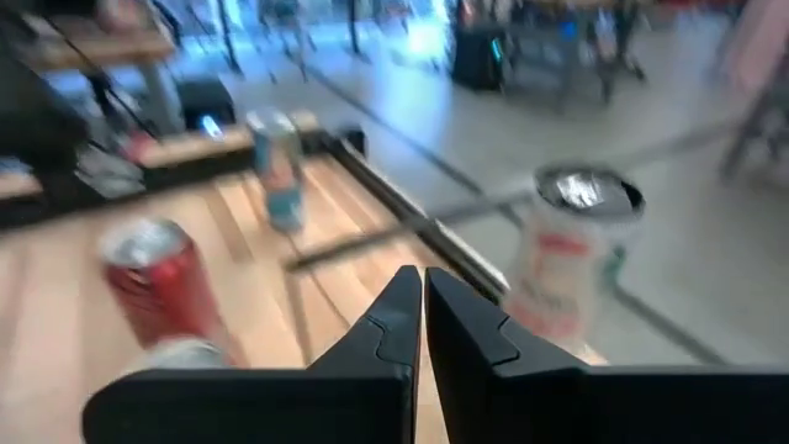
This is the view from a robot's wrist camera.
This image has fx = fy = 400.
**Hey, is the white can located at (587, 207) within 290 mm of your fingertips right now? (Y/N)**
Y

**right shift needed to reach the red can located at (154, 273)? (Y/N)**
N

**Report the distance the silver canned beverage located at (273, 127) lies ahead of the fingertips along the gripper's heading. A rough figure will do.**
357 mm

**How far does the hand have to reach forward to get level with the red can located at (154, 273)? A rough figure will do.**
153 mm

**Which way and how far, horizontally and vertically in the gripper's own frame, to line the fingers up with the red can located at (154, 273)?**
left 179 mm; down 78 mm

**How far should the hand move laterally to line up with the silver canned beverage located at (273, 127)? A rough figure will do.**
left 146 mm

